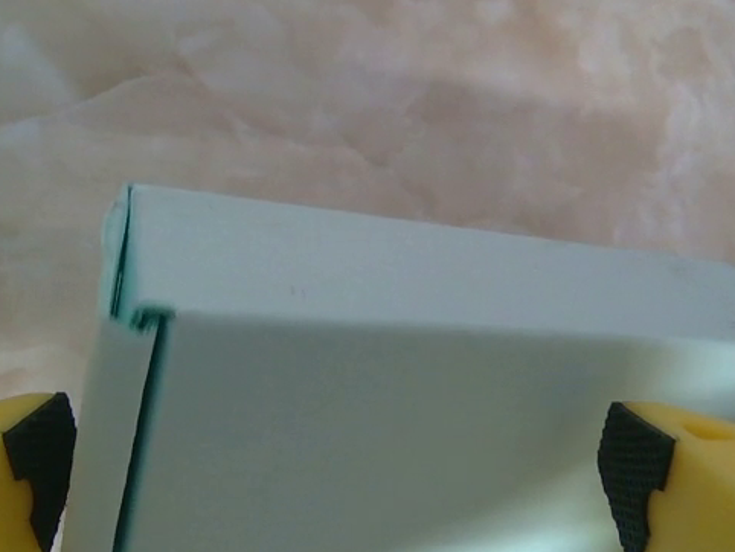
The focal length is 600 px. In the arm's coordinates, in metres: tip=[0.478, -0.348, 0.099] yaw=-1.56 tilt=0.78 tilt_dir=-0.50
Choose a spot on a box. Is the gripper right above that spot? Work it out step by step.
Box: pixel (342, 391)
Going straight down, the gripper lands at: (339, 428)
Offset right in the image ≈ -0.004 m
Offset up in the image ≈ 0.007 m
Image right, in the arm's axes = (cos(yaw), sin(yaw)) = (cos(-1.56), sin(-1.56)) = (0.011, -1.000)
Image up, in the arm's axes = (-sin(yaw), cos(yaw)) = (1.000, 0.011)
Move = offset right × image right + offset up × image up = -0.004 × (0.011, -1.000) + 0.007 × (1.000, 0.011) = (0.007, 0.004) m
Target = tip + move = (0.478, -0.348) + (0.007, 0.004) = (0.485, -0.344) m
Distance to move = √(0.007² + 0.004²) = 0.008 m
Lined up (within 0.02 m)? 0.008 < 0.02, so yes
